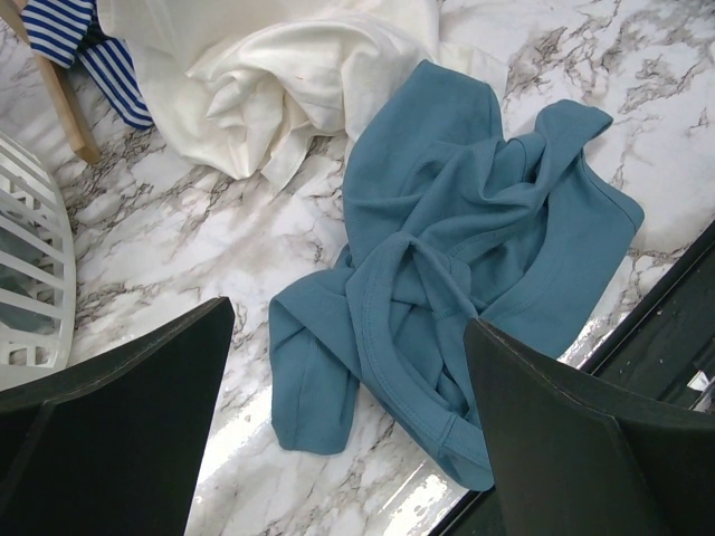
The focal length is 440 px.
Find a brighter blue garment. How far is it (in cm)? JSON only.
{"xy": [470, 222], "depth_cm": 30.5}
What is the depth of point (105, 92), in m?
0.392
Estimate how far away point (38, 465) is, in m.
0.064
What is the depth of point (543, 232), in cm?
34.0
